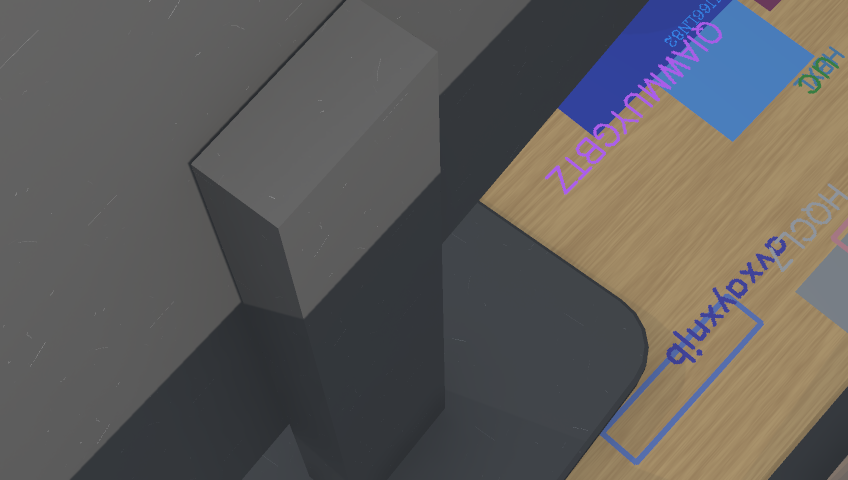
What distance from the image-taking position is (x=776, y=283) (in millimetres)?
588

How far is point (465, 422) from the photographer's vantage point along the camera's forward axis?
556mm

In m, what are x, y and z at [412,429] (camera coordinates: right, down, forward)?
(-0.004, 0.072, 0.531)

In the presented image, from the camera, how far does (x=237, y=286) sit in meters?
0.37

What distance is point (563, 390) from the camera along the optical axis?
0.56 metres

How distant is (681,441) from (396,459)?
117 mm

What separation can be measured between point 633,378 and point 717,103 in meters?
0.14

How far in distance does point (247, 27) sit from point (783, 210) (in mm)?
368

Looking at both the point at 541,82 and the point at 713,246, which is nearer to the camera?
the point at 541,82

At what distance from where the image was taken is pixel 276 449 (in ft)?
1.81

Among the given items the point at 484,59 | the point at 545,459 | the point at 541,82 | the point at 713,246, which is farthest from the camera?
the point at 713,246

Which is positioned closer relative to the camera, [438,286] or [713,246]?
[438,286]

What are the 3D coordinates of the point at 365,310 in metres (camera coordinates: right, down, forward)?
(-0.016, 0.020, 0.385)

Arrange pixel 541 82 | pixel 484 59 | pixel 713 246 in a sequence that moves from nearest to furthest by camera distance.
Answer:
pixel 484 59, pixel 541 82, pixel 713 246

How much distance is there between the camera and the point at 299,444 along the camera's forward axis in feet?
1.65

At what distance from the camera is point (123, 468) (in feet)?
1.25

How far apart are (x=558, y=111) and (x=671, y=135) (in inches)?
2.02

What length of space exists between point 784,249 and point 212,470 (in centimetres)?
27.6

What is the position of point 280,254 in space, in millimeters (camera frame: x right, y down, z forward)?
(-32, 3, 310)

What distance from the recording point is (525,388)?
56.1 cm

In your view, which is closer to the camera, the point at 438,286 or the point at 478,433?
the point at 438,286

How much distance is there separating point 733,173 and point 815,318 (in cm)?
7.4

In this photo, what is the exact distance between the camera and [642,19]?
643 mm
